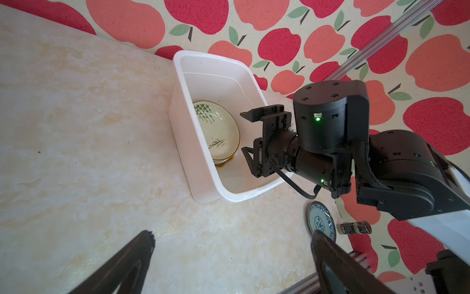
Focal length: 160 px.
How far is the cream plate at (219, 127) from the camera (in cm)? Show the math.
True size ≈ 17.0 cm
Edge pixels: (210, 101), (230, 157)
Size in pixels = √((230 − 210)² + (157 − 101)²) = 59 px
Distance from the camera = focal length × true size ÷ size in pixels = 160 × 17.0 ÷ 59 = 46.1 cm
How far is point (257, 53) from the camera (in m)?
0.66
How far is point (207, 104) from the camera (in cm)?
49.7
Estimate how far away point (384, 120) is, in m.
0.66
